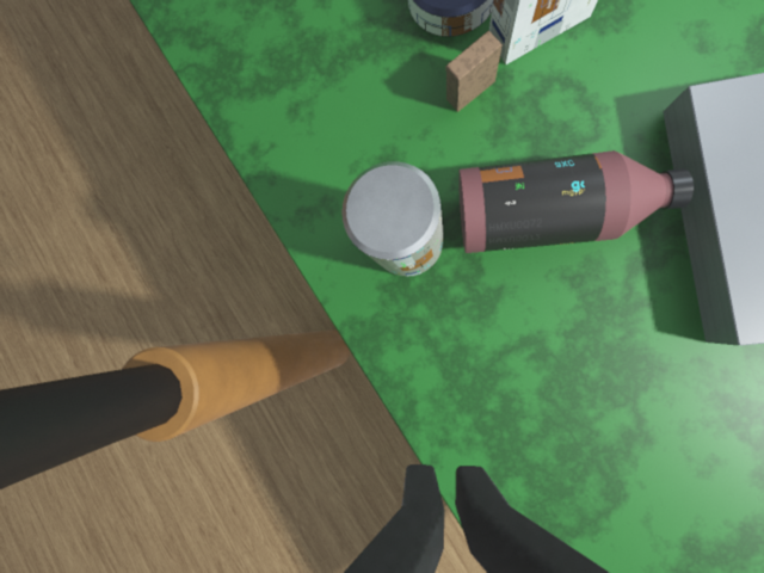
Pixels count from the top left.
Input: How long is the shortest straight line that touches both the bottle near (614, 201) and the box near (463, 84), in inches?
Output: 2.7 inches
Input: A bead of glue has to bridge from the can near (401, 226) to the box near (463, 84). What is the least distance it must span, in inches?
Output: 3.8 inches
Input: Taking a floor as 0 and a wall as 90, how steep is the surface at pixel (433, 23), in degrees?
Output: 90°
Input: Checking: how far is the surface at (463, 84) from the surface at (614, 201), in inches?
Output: 6.1 inches
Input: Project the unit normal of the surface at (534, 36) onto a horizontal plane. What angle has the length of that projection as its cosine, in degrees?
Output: 0°
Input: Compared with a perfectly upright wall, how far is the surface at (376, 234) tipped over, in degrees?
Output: 90°
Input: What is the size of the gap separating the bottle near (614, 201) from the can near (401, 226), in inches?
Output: 0.7 inches
